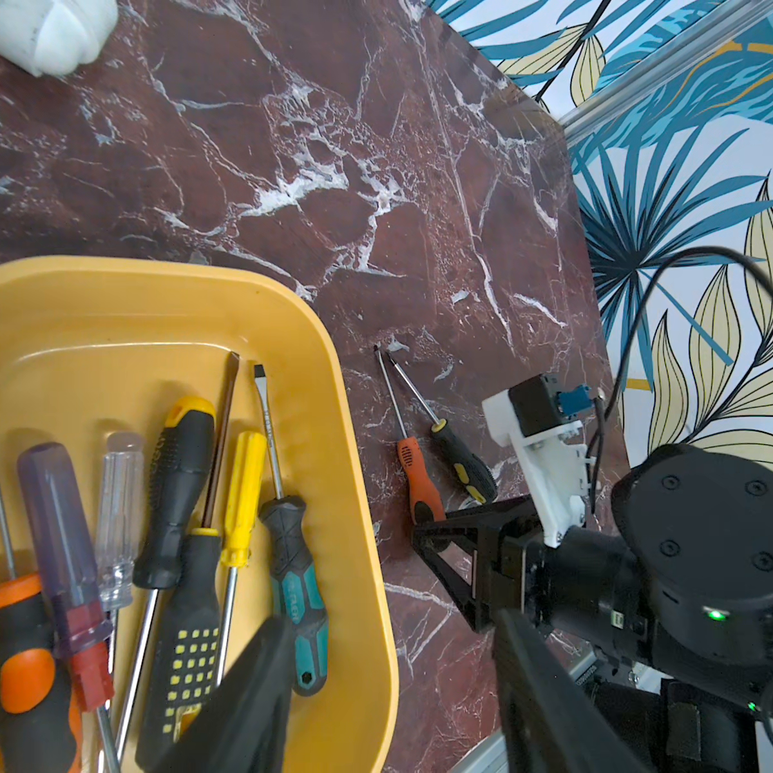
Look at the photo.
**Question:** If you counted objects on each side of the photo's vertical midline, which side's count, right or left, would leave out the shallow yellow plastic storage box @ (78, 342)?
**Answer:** Right.

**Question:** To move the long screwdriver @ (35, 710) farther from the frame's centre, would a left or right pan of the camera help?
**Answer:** Right.

